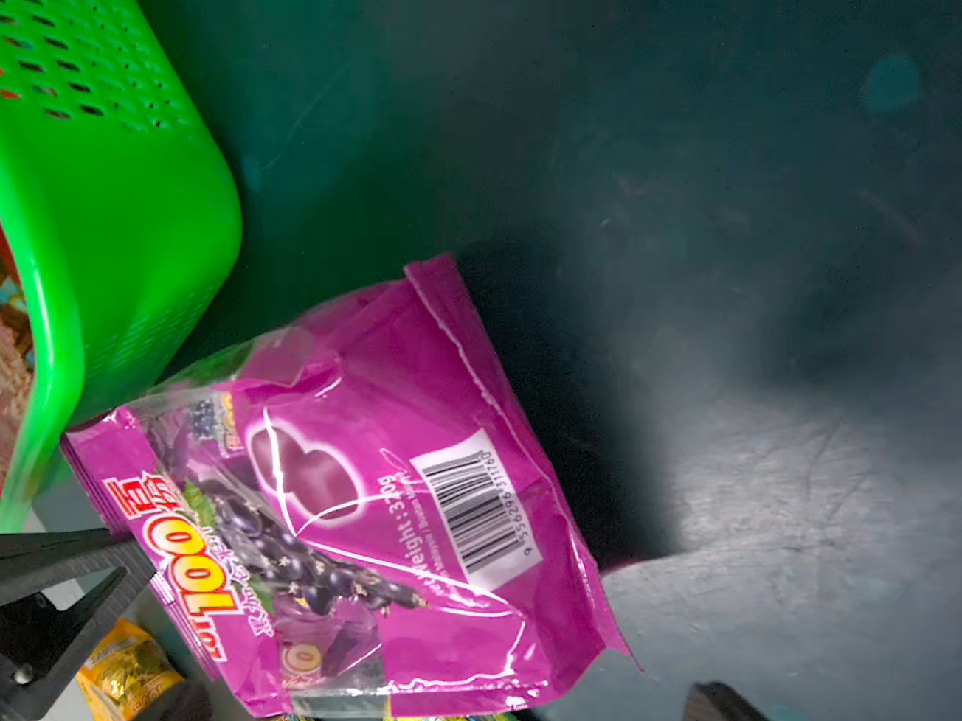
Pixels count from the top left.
In the image, which vertical direction moves the gripper toward the purple bag at (330,483)?
A) up B) down
Answer:
A) up
To bring the purple bag at (330,483) to the basket at (99,161), is the motion to the right or to the left in the image?
A) right B) left
Answer:
B) left
To land on the purple bag at (330,483), should the basket at (99,161) move up or down on screen?
A) down B) up
Answer:
A) down
